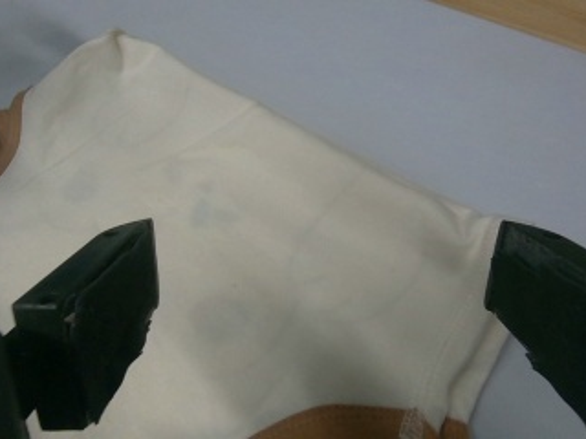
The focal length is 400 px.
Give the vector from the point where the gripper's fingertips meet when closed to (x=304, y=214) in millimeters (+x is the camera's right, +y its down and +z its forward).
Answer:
(0, -8, 69)

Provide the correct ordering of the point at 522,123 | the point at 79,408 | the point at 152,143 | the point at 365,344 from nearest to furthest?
the point at 79,408 → the point at 365,344 → the point at 522,123 → the point at 152,143

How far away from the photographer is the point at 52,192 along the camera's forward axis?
208 mm

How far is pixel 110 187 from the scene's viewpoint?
8.08 inches

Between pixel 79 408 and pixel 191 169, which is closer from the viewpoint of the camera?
pixel 79 408

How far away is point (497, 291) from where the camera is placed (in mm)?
88

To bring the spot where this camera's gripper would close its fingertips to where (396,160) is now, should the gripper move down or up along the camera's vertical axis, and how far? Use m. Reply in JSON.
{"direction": "up", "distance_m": 0.035}

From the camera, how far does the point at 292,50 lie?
25.2cm

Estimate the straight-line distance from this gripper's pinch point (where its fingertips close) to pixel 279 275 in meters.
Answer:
0.058

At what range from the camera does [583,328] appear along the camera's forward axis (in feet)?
0.223

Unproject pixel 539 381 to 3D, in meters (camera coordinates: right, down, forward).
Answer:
(0.083, 0.055, 0.136)

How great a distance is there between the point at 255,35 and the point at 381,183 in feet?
0.490

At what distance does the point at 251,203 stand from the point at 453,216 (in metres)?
0.090

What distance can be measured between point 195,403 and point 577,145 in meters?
0.201

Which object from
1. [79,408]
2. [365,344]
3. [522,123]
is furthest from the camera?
[522,123]

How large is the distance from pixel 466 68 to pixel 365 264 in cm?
13.6

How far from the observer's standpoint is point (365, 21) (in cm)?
26.0

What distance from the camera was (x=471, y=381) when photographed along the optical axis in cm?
13.7

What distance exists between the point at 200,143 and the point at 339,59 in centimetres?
10.0

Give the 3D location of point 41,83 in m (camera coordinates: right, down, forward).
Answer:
(-0.173, -0.094, 0.266)

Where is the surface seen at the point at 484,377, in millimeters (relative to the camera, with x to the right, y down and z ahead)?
(66, 54, 138)

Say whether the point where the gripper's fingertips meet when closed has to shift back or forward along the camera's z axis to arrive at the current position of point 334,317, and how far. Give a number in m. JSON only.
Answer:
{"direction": "forward", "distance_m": 0.042}

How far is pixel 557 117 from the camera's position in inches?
7.81

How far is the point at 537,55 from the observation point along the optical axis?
0.737 feet

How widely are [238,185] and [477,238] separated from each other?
11.0 centimetres

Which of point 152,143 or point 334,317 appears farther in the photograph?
point 152,143

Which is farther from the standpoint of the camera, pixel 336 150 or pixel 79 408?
pixel 336 150
